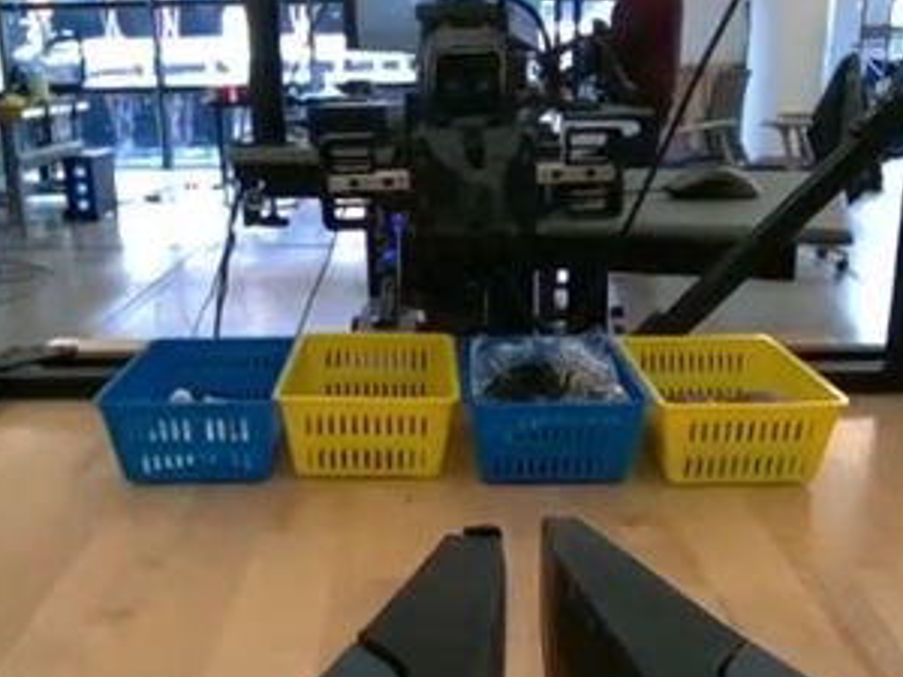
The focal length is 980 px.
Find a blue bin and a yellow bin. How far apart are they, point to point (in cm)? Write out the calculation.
Blue bin: at (185, 443), depth ≈ 59.5 cm
Yellow bin: at (726, 440), depth ≈ 57.1 cm
Offset across the image ≈ 32.3 cm
Depth offset = 59.5 - 57.1 = 2.4 cm
Total distance = √(offset across the image² + depth offset²) = √(32.3² + 2.4²) = 32.4 cm
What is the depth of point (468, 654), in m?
0.07
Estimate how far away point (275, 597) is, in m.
0.48
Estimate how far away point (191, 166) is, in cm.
496.8
